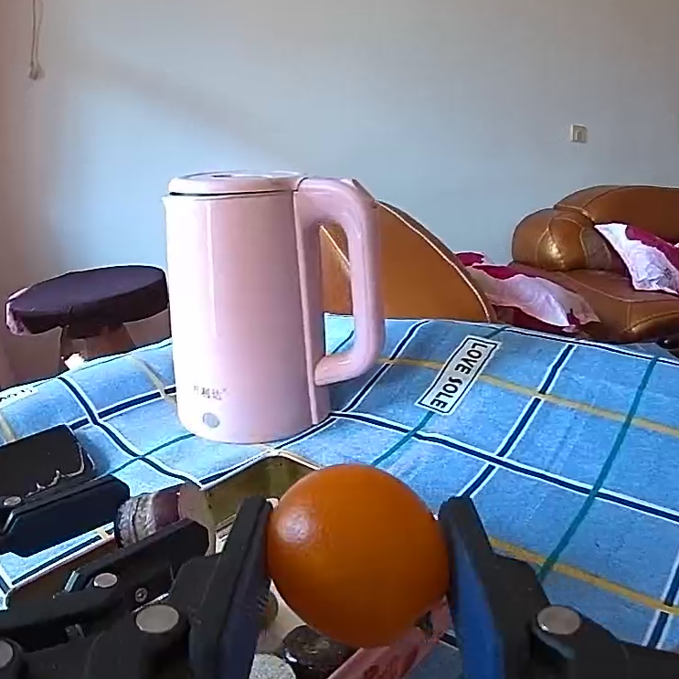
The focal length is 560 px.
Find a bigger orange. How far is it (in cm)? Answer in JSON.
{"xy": [357, 552], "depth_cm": 9.9}
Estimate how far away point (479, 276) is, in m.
1.540
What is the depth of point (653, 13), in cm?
236.8
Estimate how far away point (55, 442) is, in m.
0.425
